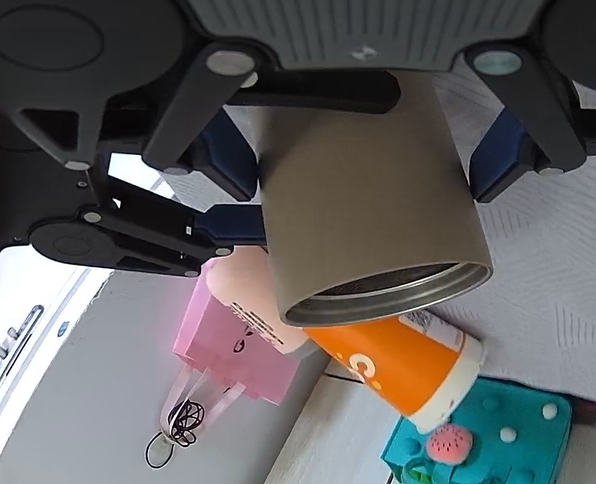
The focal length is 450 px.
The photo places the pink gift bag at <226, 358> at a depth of 913 mm.
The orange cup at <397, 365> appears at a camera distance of 295 mm.
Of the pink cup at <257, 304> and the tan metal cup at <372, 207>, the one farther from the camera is the pink cup.
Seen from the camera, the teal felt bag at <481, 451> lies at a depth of 606 mm.
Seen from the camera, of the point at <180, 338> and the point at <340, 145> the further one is the point at <180, 338>.
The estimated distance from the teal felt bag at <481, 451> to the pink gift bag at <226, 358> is 536 mm.
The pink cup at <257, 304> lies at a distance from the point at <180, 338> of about 521 mm.
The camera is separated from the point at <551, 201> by 193 mm.
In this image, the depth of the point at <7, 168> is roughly 139 mm.
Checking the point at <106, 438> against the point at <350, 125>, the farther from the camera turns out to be the point at <106, 438>.
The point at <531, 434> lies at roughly 585 mm from the camera.
